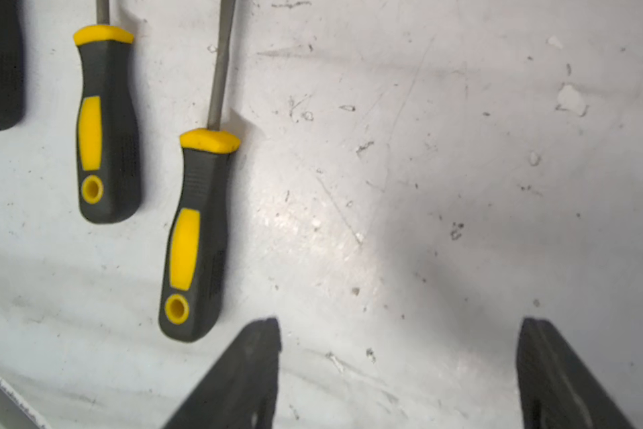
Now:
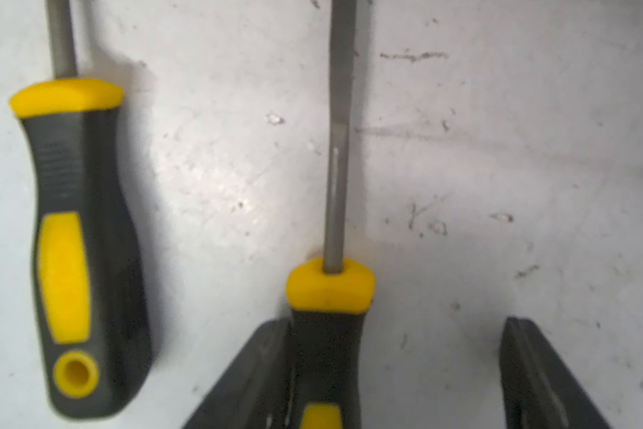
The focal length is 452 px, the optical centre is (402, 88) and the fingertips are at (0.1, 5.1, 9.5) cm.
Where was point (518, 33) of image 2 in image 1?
out of view
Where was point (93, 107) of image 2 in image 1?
[113, 38]
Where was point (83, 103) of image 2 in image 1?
[107, 35]
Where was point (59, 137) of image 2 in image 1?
[94, 55]
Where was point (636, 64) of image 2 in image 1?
out of view
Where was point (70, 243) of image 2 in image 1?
[94, 113]
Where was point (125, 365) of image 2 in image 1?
[121, 192]
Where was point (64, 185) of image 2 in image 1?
[94, 81]
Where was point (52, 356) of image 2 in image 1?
[82, 178]
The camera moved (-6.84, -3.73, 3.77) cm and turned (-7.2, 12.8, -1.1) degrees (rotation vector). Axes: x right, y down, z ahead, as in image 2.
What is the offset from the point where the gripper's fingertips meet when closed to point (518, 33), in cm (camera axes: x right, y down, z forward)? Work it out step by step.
Match in image 1: out of view, so can't triangulate
Depth: about 9.2 cm
Right of the camera = (x - centre x) * depth / focal length = (518 - 402) * 9.2 / 452 = 2.4 cm
Down from the camera = (y - centre y) * depth / focal length = (33 - 88) * 9.2 / 452 = -1.1 cm
Offset = (right, down, depth) - fingertips = (2.4, -1.1, 9.2) - (0.1, 5.1, 9.5) = (2.3, -6.2, -0.3) cm
Is that point where the fingertips would close? no
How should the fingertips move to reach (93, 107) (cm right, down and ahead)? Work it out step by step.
Match in image 1: (113, 38)
Lens distortion: small
With the camera's turn undone = (113, 38) rotated by (7.2, -12.8, 1.1) degrees = (-65, -45)
Parallax in x = -65 - 93 = -158 px
Pixels from centre = -65 - 402 = -467 px
Depth = (focal length * move right - pixels from centre * move ahead) / parallax = (452 * (-6.84) - (-467) * 3.77) / (-158) = (-3091.68 - (-1760.59)) / (-158) = -1331.09 / (-158) = 8.4 cm
Right of the camera = (x - centre x) * depth / focal length = (93 - 402) * 8.4 / 452 = -5.7 cm
Down from the camera = (y - centre y) * depth / focal length = (107 - 88) * 8.4 / 452 = 0.4 cm
Offset = (right, down, depth) - fingertips = (-5.7, 0.4, 8.4) - (0.1, 5.1, 9.5) = (-5.8, -4.7, -1.1) cm
Is that point where the fingertips would close? no
